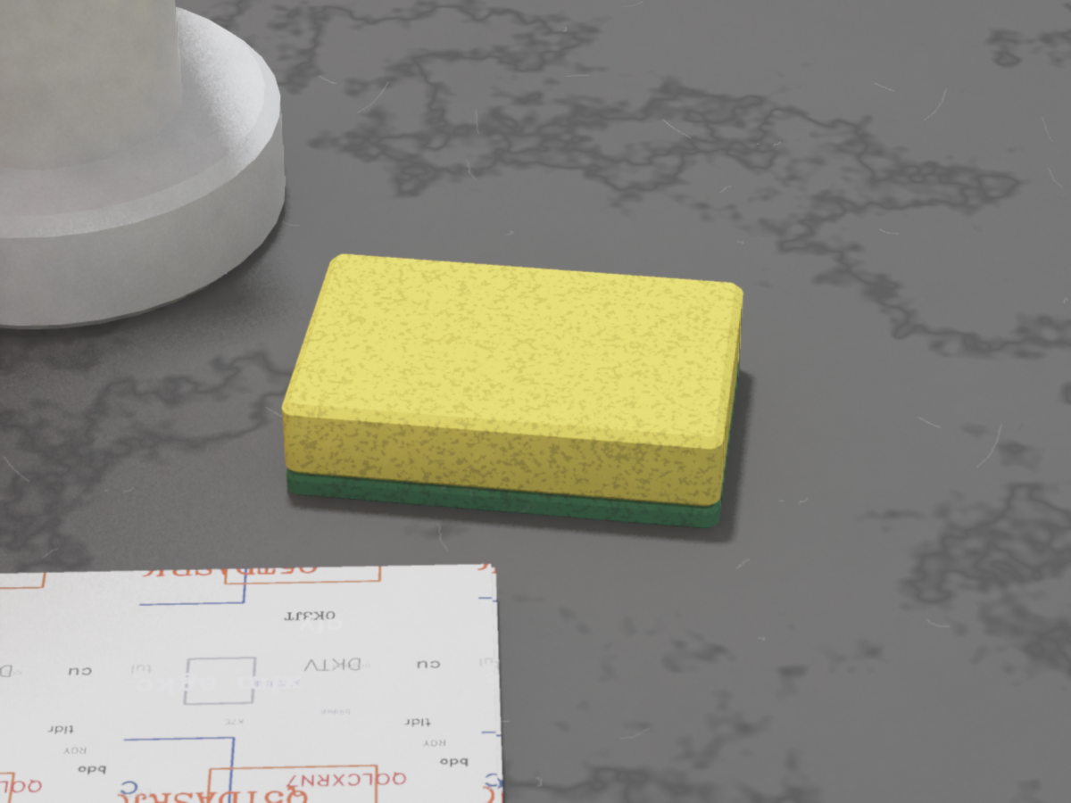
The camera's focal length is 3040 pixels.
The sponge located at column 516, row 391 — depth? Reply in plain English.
It's roughly 72.1 cm from the lens.
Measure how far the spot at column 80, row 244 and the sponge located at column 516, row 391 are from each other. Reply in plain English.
My estimate is 12.6 cm.
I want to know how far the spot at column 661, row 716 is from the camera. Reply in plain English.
66.8 cm or so.
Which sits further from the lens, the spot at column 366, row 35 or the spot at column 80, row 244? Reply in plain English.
It would be the spot at column 366, row 35.
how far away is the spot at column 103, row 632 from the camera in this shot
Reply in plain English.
The spot at column 103, row 632 sits about 67.7 cm away.
